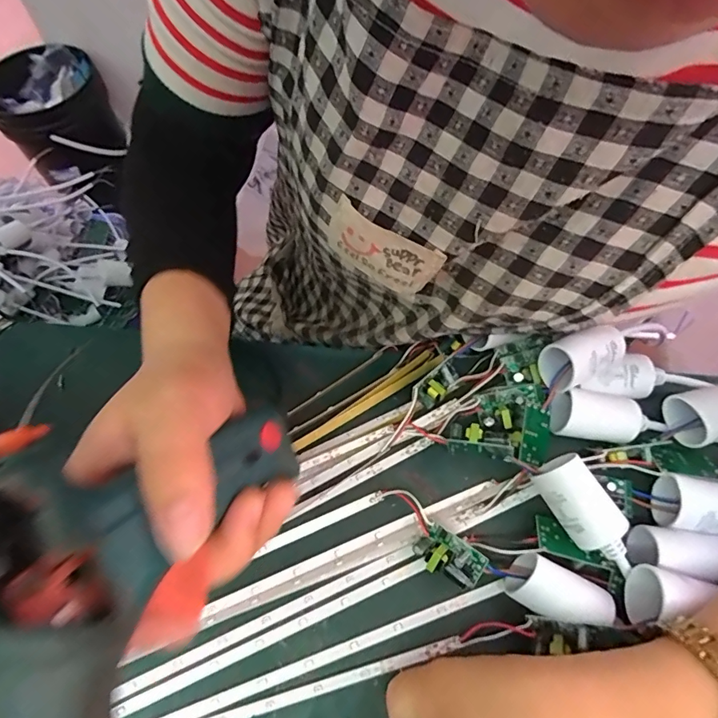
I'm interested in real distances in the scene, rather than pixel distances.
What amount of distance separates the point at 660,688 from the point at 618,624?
0.171 feet

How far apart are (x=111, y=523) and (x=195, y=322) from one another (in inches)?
4.24

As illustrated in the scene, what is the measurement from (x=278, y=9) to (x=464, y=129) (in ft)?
0.335

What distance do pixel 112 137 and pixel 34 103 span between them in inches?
9.67

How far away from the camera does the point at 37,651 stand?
0.104 m

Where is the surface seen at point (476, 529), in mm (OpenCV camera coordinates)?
(67, 99, 267)

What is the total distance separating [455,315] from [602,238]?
7.3 cm

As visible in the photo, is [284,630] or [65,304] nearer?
[284,630]

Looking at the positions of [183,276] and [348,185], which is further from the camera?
[183,276]

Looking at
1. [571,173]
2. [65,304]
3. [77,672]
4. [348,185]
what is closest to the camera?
[77,672]

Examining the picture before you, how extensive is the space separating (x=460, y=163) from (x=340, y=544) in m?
0.206

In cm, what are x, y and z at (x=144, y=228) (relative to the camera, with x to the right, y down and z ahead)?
(-16.9, -10.3, 34.9)

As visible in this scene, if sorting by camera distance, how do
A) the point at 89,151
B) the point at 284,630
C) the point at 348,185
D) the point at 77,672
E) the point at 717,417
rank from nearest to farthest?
the point at 77,672, the point at 348,185, the point at 284,630, the point at 717,417, the point at 89,151

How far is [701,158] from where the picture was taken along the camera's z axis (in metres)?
0.175

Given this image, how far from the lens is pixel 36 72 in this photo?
4.361ft

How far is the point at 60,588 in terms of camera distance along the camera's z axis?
0.123 m

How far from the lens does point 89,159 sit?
139.2 centimetres

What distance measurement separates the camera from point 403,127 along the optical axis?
198 mm

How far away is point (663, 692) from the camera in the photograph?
0.172 metres

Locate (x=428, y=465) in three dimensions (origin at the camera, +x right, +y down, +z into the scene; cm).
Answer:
(4.2, 6.6, 28.5)

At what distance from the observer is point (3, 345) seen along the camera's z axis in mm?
308

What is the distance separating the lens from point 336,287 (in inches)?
13.06

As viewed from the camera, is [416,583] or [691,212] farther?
[416,583]
